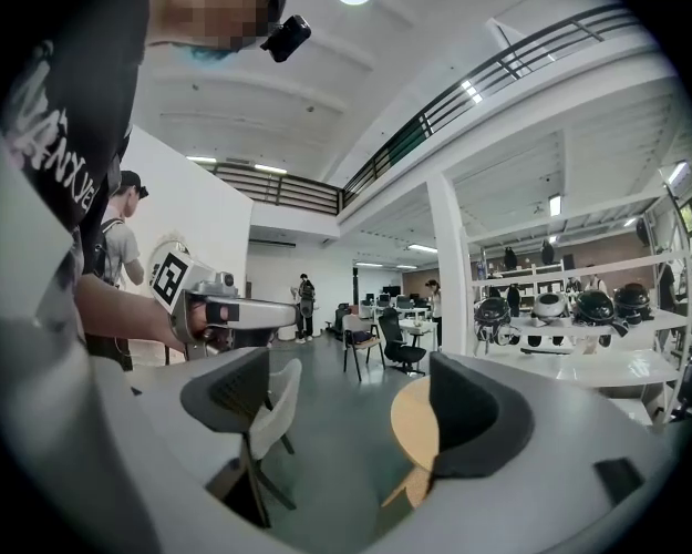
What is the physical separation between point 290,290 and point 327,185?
8.782ft

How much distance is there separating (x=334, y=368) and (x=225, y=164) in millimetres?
4390

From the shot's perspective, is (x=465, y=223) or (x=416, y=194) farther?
(x=465, y=223)

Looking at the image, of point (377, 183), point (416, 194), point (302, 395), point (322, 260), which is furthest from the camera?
point (322, 260)

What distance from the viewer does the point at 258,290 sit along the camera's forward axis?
3.483 meters

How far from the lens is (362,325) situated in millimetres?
2421

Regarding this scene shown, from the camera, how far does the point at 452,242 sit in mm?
1472

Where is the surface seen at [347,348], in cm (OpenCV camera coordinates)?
(1.5, 100.1, 223.1)

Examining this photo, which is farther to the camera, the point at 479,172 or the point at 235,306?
the point at 479,172

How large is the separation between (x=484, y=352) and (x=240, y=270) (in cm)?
284.3

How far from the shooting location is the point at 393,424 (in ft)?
1.298

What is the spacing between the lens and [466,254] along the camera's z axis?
1430mm

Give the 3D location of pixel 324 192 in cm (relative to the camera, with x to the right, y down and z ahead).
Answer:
(-50.2, -201.3, 368.1)

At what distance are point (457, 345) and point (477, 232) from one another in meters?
3.444

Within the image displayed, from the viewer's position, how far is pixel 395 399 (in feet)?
1.719

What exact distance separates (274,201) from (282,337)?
3115 millimetres

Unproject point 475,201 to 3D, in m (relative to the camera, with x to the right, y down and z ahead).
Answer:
(2.263, -1.319, 2.318)

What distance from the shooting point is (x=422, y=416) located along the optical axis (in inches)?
16.31

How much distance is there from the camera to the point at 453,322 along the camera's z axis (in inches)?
56.85

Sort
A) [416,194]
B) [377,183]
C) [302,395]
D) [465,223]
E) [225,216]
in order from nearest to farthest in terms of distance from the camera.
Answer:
[225,216] < [302,395] < [416,194] < [377,183] < [465,223]

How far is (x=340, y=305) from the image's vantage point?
431.2 centimetres

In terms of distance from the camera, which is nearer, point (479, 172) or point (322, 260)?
point (479, 172)

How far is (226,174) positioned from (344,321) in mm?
3682
